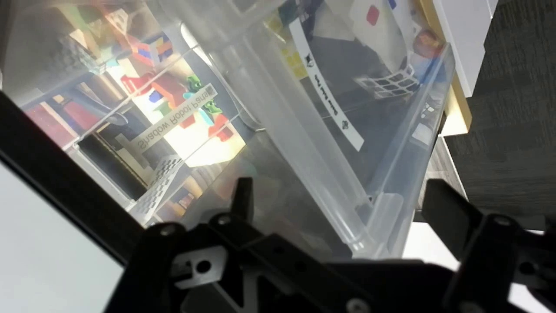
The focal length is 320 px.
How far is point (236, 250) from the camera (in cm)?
9.8
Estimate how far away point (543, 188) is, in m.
1.457
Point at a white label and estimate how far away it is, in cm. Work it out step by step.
Pixel: (352, 135)
Edges: (290, 23), (358, 150)
Apparent size = √((358 - 290)² + (150 - 23)²) = 144 px
Actual size ≈ 9.3 cm
Distance from the camera = focal length · actual size / apparent size = 320 · 9.3 / 144 = 20.7 cm
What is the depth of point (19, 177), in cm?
13.0
